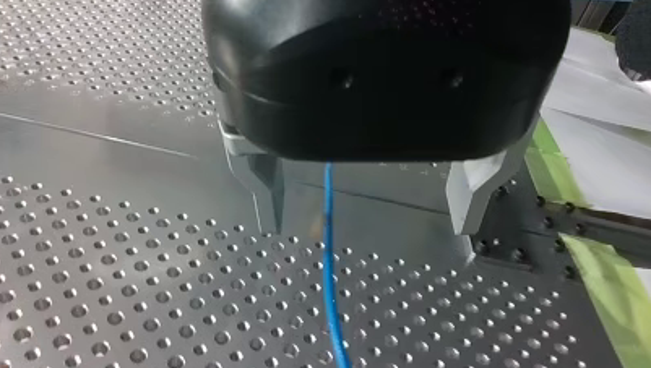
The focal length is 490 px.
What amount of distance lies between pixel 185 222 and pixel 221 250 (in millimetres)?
35

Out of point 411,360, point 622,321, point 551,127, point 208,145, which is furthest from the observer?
point 551,127

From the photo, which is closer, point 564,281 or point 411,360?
point 411,360

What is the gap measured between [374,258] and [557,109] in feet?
1.36

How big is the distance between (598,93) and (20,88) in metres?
0.75

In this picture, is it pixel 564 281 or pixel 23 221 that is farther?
pixel 564 281

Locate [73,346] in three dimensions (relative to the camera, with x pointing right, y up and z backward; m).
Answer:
(-0.132, -0.085, -0.259)

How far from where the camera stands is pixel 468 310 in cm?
34.1

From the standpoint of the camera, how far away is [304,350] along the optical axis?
28.4 centimetres

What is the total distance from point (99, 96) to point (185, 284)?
0.743 ft

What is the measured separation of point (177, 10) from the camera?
24.56 inches

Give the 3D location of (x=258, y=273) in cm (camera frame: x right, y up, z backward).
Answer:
(-4.4, -5.9, -32.4)

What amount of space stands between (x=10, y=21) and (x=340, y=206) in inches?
15.70

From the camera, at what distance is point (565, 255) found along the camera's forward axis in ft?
1.34

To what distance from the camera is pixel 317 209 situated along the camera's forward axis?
1.266ft

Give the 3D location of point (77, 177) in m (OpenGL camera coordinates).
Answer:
(-0.178, 0.005, -0.358)

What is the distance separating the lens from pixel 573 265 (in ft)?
1.31

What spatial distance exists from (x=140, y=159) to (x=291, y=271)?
156mm

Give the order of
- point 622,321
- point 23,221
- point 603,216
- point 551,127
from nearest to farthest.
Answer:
point 23,221 < point 622,321 < point 603,216 < point 551,127

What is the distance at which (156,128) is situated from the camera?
42.5 cm

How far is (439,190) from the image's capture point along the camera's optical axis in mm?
443

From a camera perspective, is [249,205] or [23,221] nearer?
[23,221]

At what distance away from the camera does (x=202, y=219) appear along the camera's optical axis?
352 millimetres
